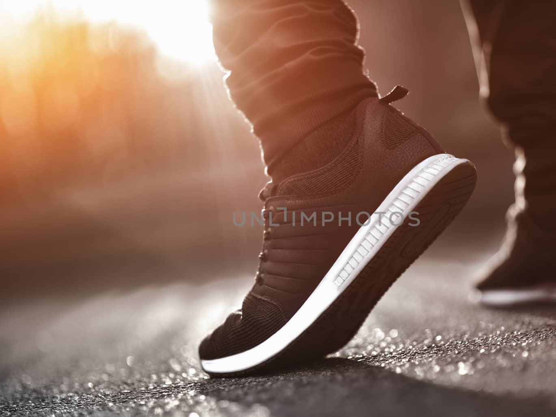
From the viewpoint of this photo, the white sole stripe of rear shoe at pixel (345, 263) is 58 cm away.
